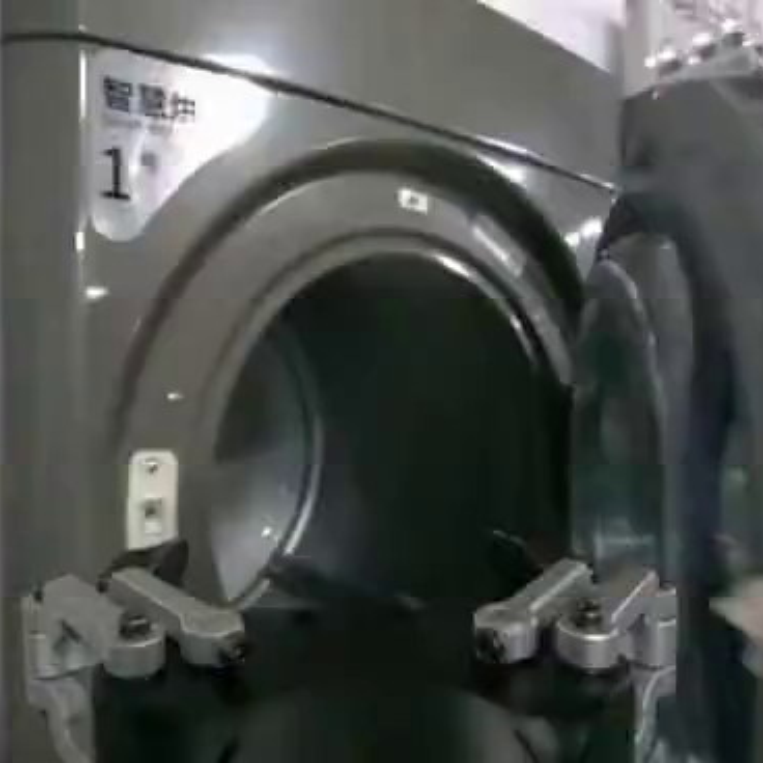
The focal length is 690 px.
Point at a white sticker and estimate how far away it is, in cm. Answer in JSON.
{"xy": [175, 112], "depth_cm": 46.5}
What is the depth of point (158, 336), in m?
0.465
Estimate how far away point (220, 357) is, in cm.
49.0
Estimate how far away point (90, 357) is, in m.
0.435
